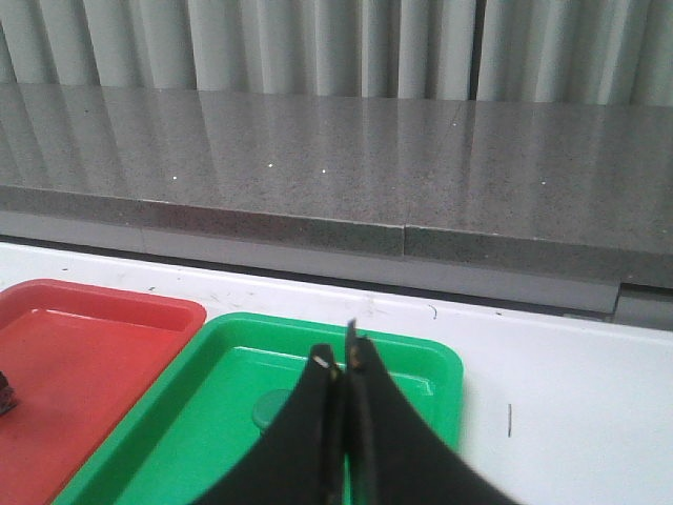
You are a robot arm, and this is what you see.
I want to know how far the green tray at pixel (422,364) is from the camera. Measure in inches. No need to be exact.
around 19 in
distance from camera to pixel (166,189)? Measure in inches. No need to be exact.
around 27 in
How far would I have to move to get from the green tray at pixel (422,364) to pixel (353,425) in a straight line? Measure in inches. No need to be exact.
around 16 in
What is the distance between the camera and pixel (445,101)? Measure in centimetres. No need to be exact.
around 109 cm
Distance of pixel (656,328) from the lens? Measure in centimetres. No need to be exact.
around 56 cm
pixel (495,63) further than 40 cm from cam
yes
